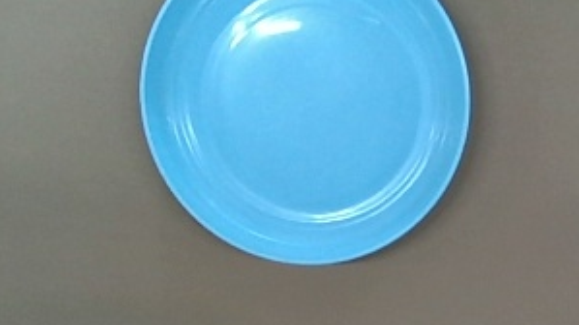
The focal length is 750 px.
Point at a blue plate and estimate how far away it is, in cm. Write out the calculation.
Pixel: (306, 70)
Edge pixels: (141, 106), (468, 86)
Size in pixels = √((468 - 141)² + (106 - 86)²) = 328 px
Actual size ≈ 20.0 cm
Depth = focal length · actual size / size in pixels = 750 · 20.0 / 328 = 45.7 cm
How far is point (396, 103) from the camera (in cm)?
46.2
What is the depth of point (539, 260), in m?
0.487
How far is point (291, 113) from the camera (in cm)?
46.8
